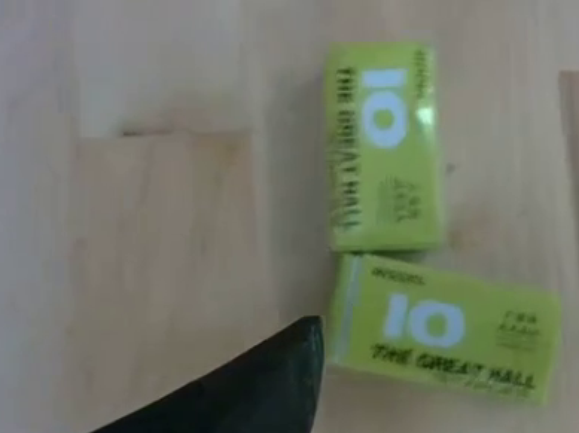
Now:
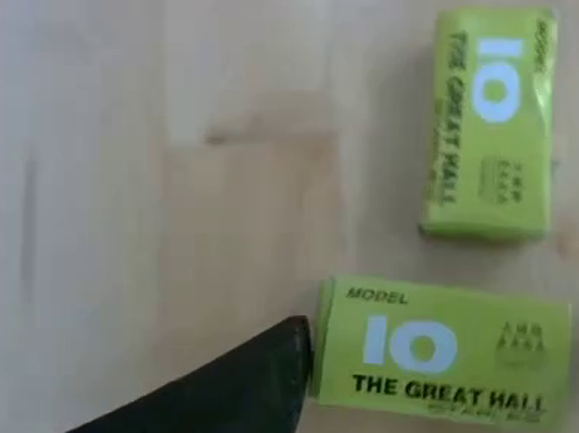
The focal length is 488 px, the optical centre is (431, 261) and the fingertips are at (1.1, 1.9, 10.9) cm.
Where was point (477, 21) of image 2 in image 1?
[361, 55]
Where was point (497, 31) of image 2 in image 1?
[381, 63]
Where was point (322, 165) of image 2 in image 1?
[236, 163]
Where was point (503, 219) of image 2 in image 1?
[403, 235]
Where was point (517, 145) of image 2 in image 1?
[408, 166]
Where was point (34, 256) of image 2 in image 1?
out of view
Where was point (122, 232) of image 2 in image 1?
[33, 224]
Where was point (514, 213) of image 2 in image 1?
[411, 229]
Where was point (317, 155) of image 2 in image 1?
[231, 152]
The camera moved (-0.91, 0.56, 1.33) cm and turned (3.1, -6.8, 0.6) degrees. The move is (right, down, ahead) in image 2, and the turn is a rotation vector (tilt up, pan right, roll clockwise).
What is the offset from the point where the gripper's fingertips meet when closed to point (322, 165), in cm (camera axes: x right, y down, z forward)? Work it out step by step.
Match in image 1: (236, 163)
Lens distortion: small
Without the rotation = (236, 163) rotated by (-3.1, 6.8, -0.6) degrees = (301, 195)
Parallax in y = 195 - 165 = 30 px
Pixels from centre = 195 - 261 = -66 px
Depth = (focal length · move down - pixels from centre · move ahead) / parallax = (488 · 0.56 - (-66) · 1.33) / 30 = (273.28 - (-87.78)) / 30 = 361.06 / 30 = 12.0 cm
Right of the camera = (x - centre x) · depth / focal length = (322 - 431) · 12.0 / 488 = -2.7 cm
Down from the camera = (y - centre y) · depth / focal length = (165 - 261) · 12.0 / 488 = -2.4 cm
Offset = (right, down, depth) - fingertips = (-2.7, -2.4, 12.0) - (1.1, 1.9, 10.9) = (-3.8, -4.3, 1.1) cm
Would the fingertips close on that exact spot? no
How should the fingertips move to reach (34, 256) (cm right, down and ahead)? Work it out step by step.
Match in image 1: out of view, so can't triangulate
Depth by eye ≈ 11.6 cm
Right of the camera ≈ -9.6 cm
Down from the camera ≈ -0.1 cm
Offset = (right, down, depth) - fingertips = (-9.6, -0.1, 11.6) - (1.1, 1.9, 10.9) = (-10.7, -2.0, 0.7) cm
Would the fingertips close on that exact spot? no
